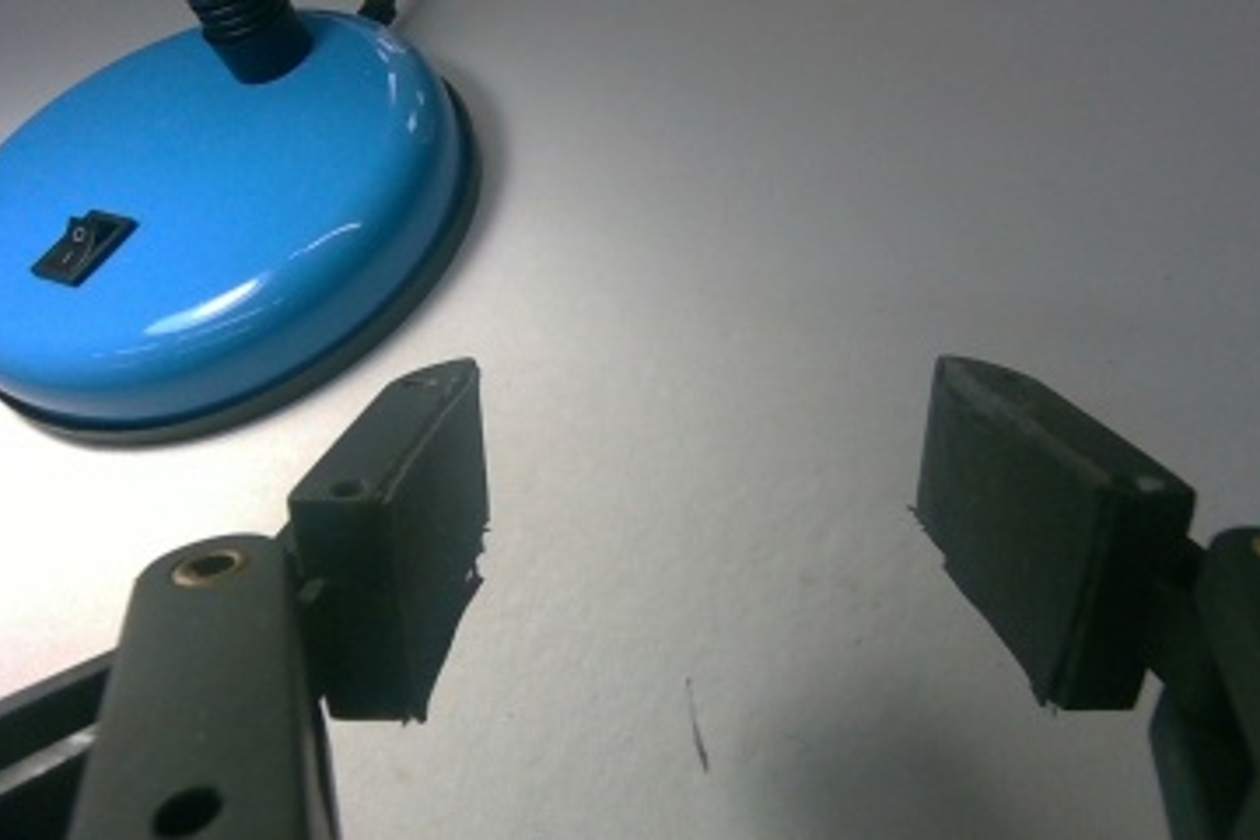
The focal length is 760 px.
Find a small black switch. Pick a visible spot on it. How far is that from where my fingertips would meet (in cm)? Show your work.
Where the fingertips would meet: pixel (709, 463), depth ~ 11.2 cm
Small black switch: pixel (96, 232), depth ~ 17.7 cm
Forward = object depth - fingertip depth = 17.7 - 11.2 = 6.5 cm
Right of the fingertips ~ -13.8 cm
Down from the fingertips ~ -5.0 cm
Total distance = sqrt(forward**2 + right**2 + down**2) = sqrt(6.5**2 + (-13.8)**2 + (-5.0)**2) = 16.1 cm
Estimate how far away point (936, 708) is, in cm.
12.0
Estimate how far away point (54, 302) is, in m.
0.169
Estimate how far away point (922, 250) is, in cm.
17.0
